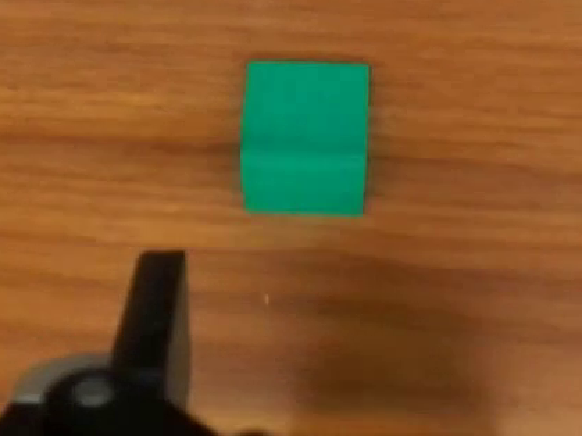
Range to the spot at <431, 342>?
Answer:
It's about 263 mm away.
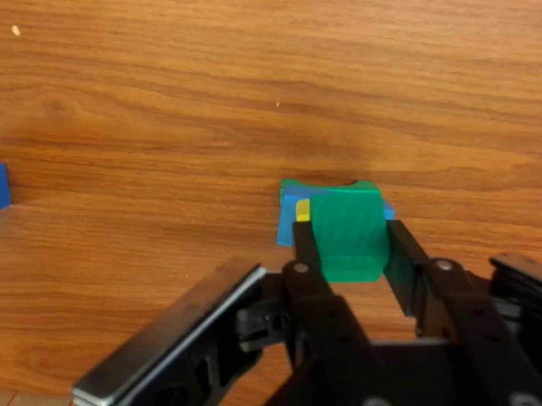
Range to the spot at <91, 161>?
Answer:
It's about 276 mm away.
